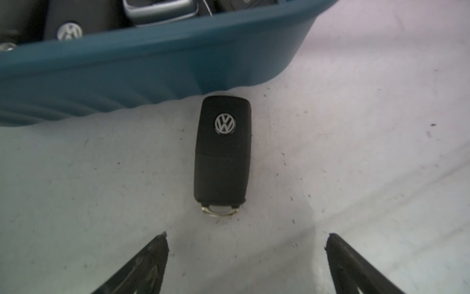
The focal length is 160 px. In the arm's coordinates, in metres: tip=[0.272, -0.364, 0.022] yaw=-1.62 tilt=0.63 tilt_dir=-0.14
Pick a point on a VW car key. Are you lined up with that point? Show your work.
VW car key: at (144, 11)
Spot straight below the gripper: (238, 236)
Error right in the image ~ -0.050 m
Error up in the image ~ 0.113 m
Image right, in the arm's axes = (cos(yaw), sin(yaw)) = (cos(-1.62), sin(-1.62)) = (-0.049, -0.999)
Image up, in the arm's axes = (-sin(yaw), cos(yaw)) = (0.999, -0.049)
Move = error right * image right + error up * image up = -0.050 * (-0.049, -0.999) + 0.113 * (0.999, -0.049) = (0.115, 0.044) m
Target = tip + move = (0.272, -0.364) + (0.115, 0.044) = (0.387, -0.320) m
Distance to move = sqrt(0.115**2 + 0.044**2) = 0.123 m
Lined up (within 0.02 m)? 0.123 >= 0.02, so no
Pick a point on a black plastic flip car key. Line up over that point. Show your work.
Black plastic flip car key: at (224, 130)
Spot straight below the gripper: (238, 236)
Error right in the image ~ -0.009 m
Error up in the image ~ 0.059 m
Image right, in the arm's axes = (cos(yaw), sin(yaw)) = (cos(-1.62), sin(-1.62)) = (-0.049, -0.999)
Image up, in the arm's axes = (-sin(yaw), cos(yaw)) = (0.999, -0.049)
Move = error right * image right + error up * image up = -0.009 * (-0.049, -0.999) + 0.059 * (0.999, -0.049) = (0.059, 0.006) m
Target = tip + move = (0.272, -0.364) + (0.059, 0.006) = (0.331, -0.358) m
Distance to move = sqrt(0.059**2 + 0.006**2) = 0.059 m
Lined up before moving (within 0.02 m)? 0.059 >= 0.02, so no
